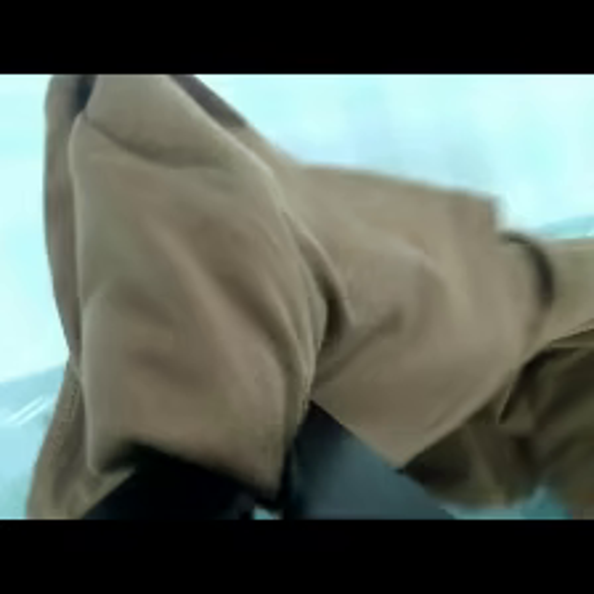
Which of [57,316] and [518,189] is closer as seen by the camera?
[57,316]

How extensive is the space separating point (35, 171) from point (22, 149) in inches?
0.54

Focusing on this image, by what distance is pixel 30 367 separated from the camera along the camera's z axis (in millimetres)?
341

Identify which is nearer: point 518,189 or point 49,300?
point 49,300

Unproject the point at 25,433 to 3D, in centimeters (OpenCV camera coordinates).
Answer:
(-13.2, 6.7, 33.5)

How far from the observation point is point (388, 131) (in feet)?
1.513

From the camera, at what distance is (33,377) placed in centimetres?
34.1

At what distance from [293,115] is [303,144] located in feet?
0.070

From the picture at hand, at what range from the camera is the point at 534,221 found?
0.505m

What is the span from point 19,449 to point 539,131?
1.486ft

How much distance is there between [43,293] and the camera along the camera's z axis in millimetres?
349

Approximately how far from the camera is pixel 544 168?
51.8cm

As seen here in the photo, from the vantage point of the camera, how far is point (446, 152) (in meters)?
0.480

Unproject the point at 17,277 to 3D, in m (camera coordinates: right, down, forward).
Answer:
(-0.141, -0.016, 0.345)

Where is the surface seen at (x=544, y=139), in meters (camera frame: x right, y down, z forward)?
(0.220, -0.138, 0.522)

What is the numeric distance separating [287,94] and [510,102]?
0.199 meters

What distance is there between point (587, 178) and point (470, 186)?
0.127 m

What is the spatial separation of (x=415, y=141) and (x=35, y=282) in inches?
11.20

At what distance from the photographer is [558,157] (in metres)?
0.525

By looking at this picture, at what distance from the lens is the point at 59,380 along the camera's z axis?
345 mm

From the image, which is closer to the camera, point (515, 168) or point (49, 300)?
point (49, 300)
